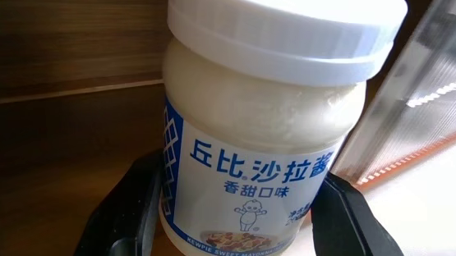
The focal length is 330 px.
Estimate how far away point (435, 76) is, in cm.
16.7
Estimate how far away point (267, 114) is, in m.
0.066
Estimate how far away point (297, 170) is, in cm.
7.6
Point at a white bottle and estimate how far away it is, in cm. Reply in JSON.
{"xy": [281, 38], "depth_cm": 5.6}
